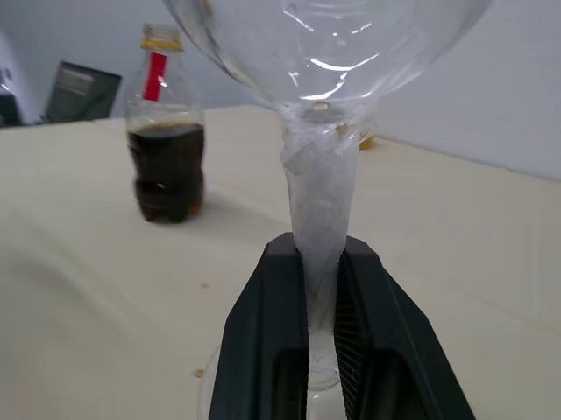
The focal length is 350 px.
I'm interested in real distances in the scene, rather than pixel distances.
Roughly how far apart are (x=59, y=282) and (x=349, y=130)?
0.821 feet

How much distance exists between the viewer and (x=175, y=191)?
301 mm

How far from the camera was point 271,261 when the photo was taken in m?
0.073

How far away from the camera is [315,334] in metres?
0.085

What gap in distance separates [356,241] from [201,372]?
0.145 metres

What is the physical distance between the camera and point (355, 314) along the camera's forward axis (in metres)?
0.065

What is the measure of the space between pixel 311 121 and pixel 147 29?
0.827 feet

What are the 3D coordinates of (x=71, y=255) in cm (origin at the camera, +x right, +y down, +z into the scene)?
(-16.3, 3.6, 27.4)

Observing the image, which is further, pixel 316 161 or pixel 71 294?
pixel 71 294

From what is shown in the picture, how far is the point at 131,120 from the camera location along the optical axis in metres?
0.280

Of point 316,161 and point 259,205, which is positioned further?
point 259,205

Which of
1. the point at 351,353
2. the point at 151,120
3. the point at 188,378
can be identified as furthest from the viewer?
the point at 151,120

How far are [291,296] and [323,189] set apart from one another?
0.074 ft

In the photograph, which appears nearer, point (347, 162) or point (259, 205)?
point (347, 162)

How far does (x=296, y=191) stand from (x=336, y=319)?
0.032 meters

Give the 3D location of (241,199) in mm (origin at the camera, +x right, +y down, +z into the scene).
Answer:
(-38, -11, 383)

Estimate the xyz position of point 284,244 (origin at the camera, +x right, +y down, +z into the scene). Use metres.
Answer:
(0.002, 0.008, 0.081)

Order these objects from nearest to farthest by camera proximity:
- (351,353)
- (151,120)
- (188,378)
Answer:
(351,353) → (188,378) → (151,120)

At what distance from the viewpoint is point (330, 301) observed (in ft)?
0.269

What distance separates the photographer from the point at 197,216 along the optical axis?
1.135ft

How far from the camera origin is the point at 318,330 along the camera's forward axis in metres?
0.085

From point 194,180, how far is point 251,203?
0.088 m

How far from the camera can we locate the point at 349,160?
72 millimetres
